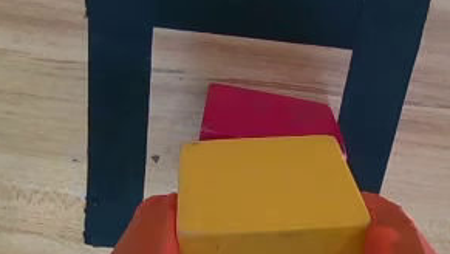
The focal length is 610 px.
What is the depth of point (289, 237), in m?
0.126
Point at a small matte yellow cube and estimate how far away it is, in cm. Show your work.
Position in the image: (274, 219)
Opposite edges: (180, 253), (361, 247)
Size in the image = sqrt((361 - 180)^2 + (253 - 247)^2) = 181 px
Real size: about 3.8 cm
Depth = focal length * real size / size in the image = 610 * 3.8 / 181 = 12.8 cm
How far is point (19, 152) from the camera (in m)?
0.206
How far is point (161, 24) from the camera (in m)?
0.185
